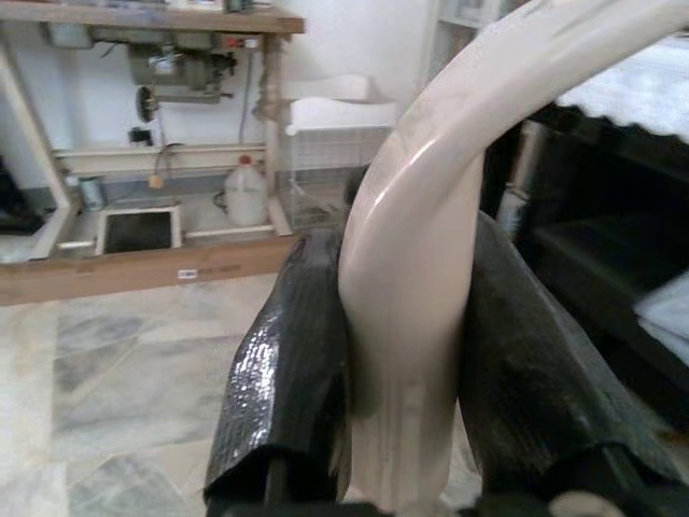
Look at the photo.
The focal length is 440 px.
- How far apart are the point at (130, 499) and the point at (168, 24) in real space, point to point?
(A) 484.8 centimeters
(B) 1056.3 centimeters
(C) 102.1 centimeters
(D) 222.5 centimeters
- C
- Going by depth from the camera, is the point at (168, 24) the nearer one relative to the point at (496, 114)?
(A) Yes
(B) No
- B
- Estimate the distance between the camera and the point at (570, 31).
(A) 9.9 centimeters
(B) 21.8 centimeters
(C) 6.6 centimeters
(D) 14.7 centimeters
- C
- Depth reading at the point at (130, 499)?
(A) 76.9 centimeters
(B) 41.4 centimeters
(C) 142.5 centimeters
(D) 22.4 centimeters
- A
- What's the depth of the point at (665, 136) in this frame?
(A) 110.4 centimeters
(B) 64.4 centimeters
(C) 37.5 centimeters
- B
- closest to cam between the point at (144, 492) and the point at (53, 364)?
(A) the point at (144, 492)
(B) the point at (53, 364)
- A
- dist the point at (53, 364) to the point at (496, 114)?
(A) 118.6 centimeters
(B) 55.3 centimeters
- A
